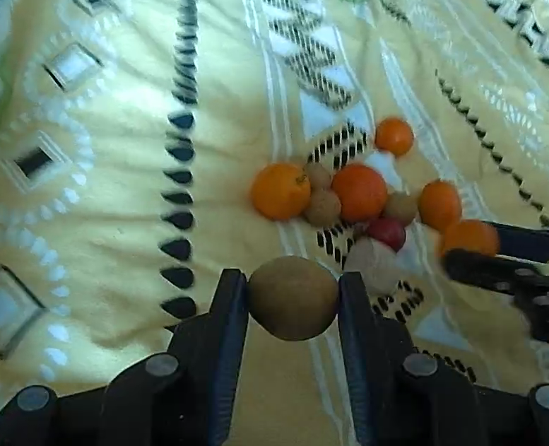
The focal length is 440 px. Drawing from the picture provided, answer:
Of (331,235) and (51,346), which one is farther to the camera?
(331,235)

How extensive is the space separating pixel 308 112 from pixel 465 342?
0.199 metres

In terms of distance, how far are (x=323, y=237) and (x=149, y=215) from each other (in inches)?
4.50

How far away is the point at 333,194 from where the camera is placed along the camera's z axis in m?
0.286

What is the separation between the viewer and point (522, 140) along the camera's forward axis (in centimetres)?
44.3

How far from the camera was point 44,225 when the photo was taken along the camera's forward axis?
0.203 m

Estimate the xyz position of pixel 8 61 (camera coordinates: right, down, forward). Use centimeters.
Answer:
(-18.0, -10.1, 23.5)

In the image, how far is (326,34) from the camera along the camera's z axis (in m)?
0.464

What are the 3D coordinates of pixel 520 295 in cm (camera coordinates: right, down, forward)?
(11.3, 3.6, 17.7)

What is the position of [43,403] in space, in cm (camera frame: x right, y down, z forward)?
(-4.3, 3.4, 6.7)

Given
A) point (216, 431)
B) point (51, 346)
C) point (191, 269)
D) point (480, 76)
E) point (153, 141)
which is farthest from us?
point (480, 76)

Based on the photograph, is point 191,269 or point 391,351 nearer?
point 391,351

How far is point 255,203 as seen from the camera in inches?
10.81

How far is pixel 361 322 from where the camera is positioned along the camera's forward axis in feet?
0.308

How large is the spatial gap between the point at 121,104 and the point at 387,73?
0.296 meters

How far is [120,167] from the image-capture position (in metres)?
0.247

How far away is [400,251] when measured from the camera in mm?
290

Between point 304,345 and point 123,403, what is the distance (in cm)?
16.0

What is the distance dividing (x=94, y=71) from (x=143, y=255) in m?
0.156

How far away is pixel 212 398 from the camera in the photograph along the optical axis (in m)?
0.075

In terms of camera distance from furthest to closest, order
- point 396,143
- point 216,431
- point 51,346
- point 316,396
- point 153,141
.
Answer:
point 396,143, point 153,141, point 316,396, point 51,346, point 216,431

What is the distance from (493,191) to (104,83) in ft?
1.090
